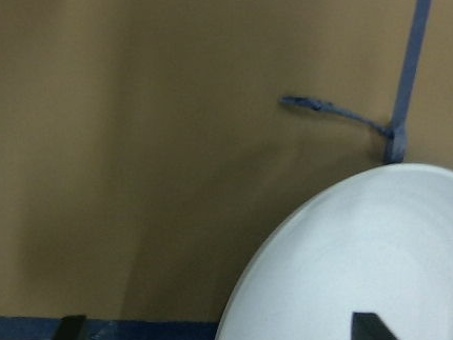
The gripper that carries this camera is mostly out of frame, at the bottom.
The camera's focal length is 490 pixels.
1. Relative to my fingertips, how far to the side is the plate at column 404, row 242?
The left/right displacement of the plate at column 404, row 242 relative to the tool tip is 108 mm to the right.
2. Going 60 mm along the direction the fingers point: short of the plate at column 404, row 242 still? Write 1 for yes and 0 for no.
1
